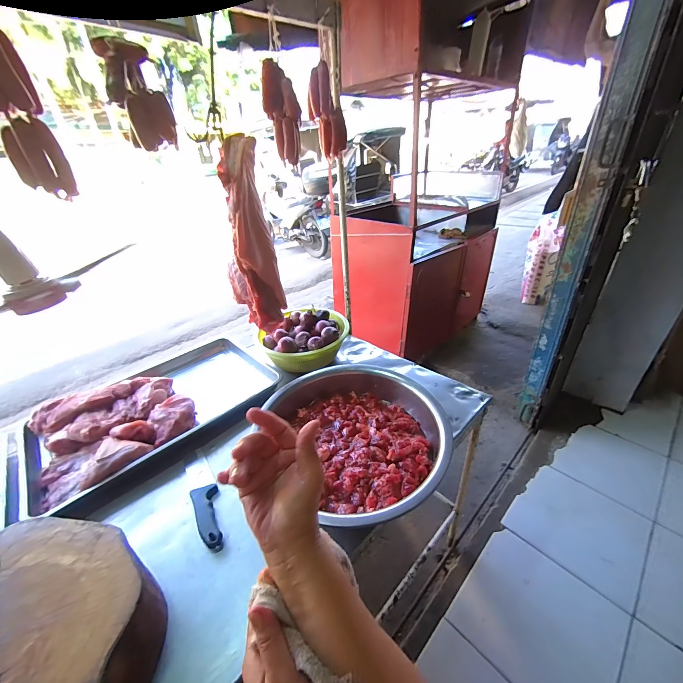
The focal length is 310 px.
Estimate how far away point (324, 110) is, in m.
0.777
